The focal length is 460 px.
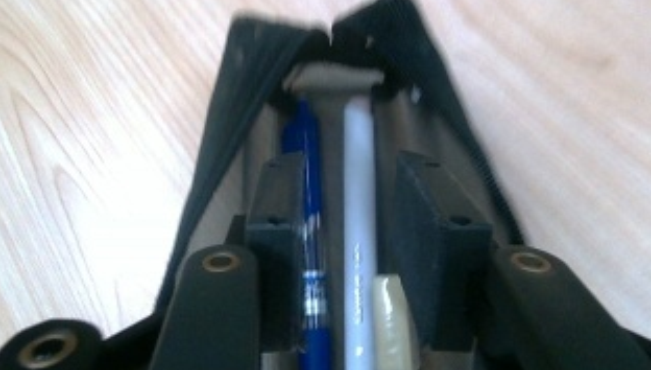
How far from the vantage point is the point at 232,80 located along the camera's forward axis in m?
0.14

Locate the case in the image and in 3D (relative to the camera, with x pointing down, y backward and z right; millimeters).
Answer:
(240,97), at (-26, -132, -25)

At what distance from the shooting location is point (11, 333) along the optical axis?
7.26 inches

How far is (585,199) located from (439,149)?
0.06 meters

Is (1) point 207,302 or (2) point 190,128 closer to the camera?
(1) point 207,302

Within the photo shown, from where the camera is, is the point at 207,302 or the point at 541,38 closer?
the point at 207,302

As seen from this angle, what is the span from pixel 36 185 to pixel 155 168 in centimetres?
5.7

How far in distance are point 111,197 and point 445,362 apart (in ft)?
0.51

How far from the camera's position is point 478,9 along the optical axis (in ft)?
0.69

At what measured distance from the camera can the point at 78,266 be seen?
0.19m

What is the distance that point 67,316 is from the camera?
18.5 centimetres

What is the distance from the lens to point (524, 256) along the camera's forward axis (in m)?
0.07

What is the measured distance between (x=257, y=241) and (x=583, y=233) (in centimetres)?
15.5

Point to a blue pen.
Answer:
(311, 235)

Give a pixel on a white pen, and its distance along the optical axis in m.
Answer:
[359,235], 0.179 m

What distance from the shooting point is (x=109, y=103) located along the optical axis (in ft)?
0.69

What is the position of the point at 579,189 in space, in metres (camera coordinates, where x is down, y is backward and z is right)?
(0.002, -0.188, 0.102)

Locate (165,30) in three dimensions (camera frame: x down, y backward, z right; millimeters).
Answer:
(-77, -219, -79)

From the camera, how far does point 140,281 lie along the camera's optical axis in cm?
18.7
